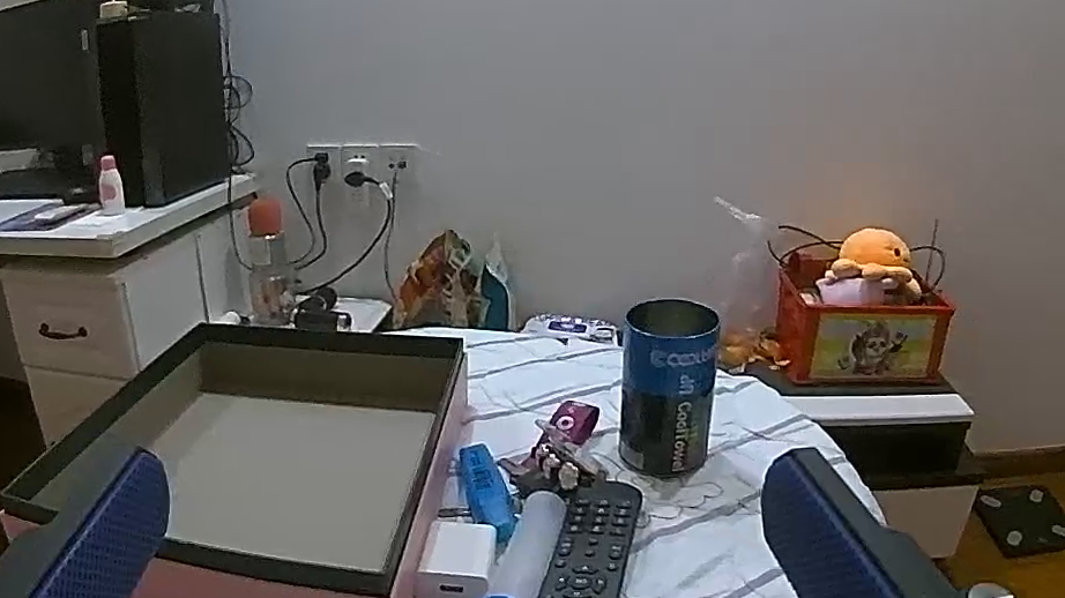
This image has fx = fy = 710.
Q: The gripper is over the orange plush and must go to the white charger. Which way across the image should it move, right or left?
A: left
Q: If a loop walks image rows from top to bottom, which of the black remote or the orange plush does it hit first?
A: the orange plush
Q: If only the left half of the picture were blacked out, would the floor scale at (1029, 524) be mostly blacked out too?
A: no
Q: Pushing it toward the image centre, which direction does the orange plush go: left or right?
A: left
